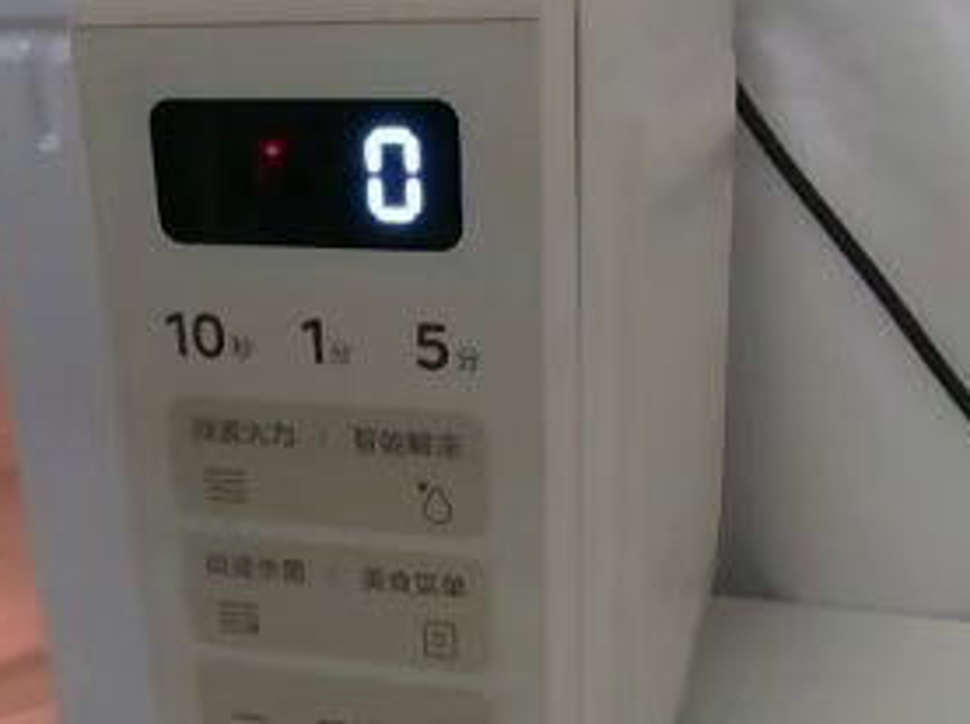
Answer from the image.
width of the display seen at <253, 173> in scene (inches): 1
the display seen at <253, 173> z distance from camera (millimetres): 225
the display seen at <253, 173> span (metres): 0.05
